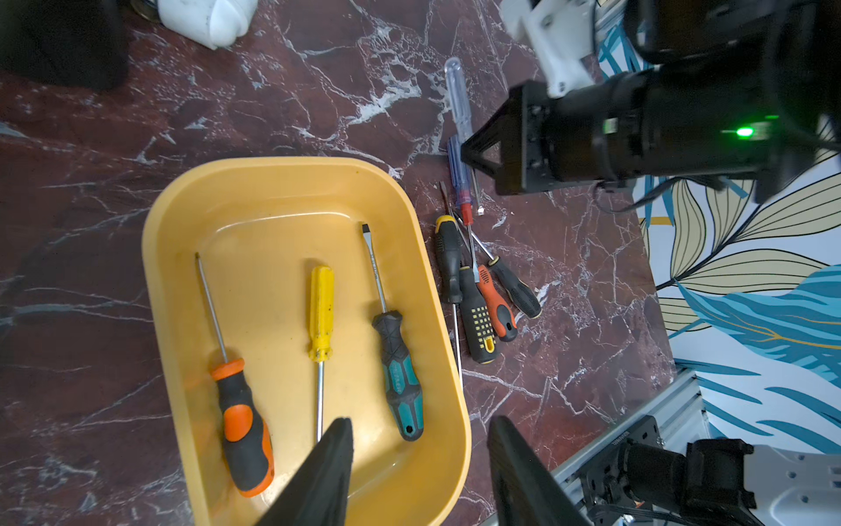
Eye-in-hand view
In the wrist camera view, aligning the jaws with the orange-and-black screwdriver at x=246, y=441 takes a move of 10.7 centimetres to the left and 8.7 centimetres down.
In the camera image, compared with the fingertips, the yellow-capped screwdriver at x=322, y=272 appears higher.
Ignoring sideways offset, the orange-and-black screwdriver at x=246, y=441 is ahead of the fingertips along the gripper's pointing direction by 5.4 centimetres.
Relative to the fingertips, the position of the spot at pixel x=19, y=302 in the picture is higher.
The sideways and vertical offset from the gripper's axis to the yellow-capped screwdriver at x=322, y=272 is 7.5 centimetres to the left and 2.1 centimetres down.
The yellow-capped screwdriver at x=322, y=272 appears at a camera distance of 22.7 centimetres.
